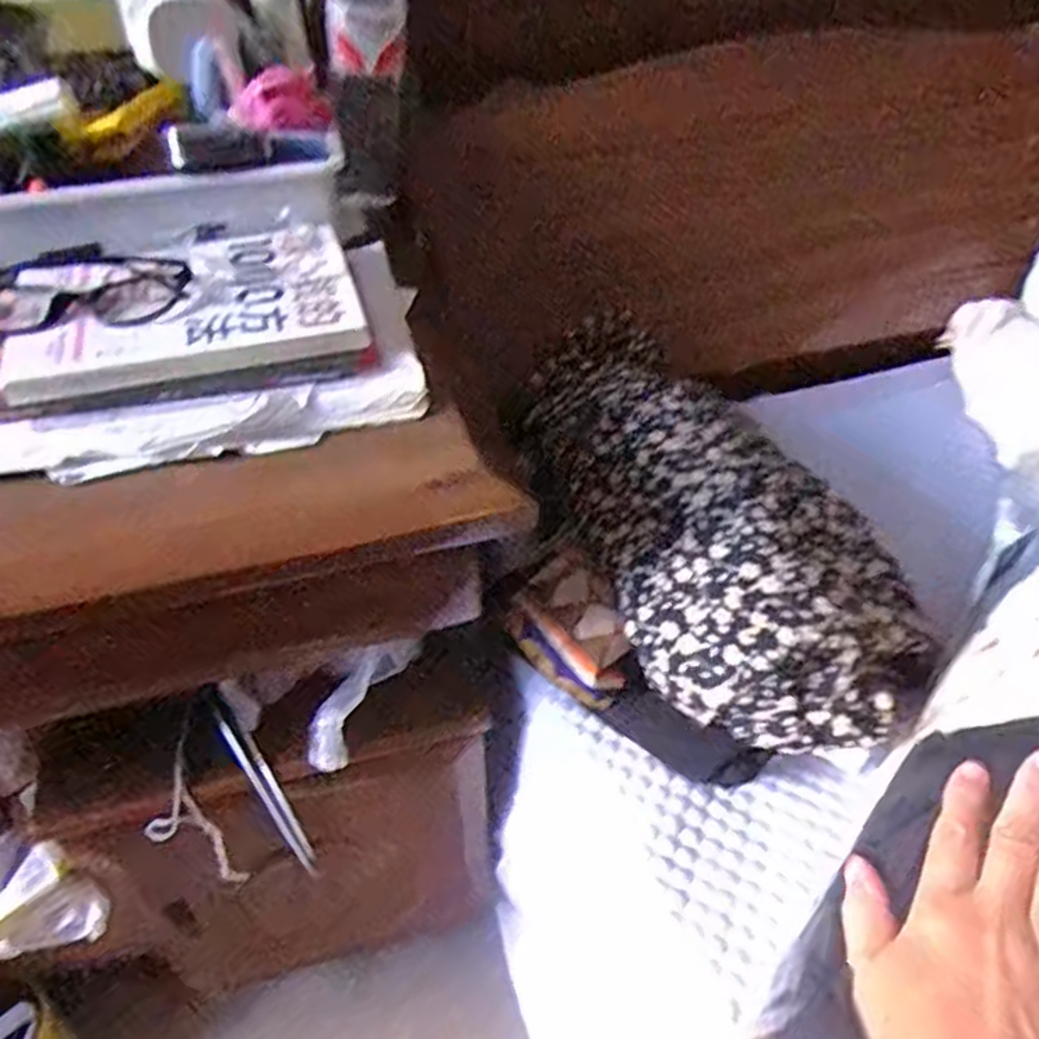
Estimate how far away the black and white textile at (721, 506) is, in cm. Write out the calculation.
Edge pixels: (521, 388), (907, 720)
Physical size ~ 36.4 cm
Apparent size = sqrt((907 - 521)**2 + (720 - 388)**2) = 509 px
Focal length ~ 840 px
Depth = focal length * physical size / apparent size = 840 * 36.4 / 509 = 60.1 cm
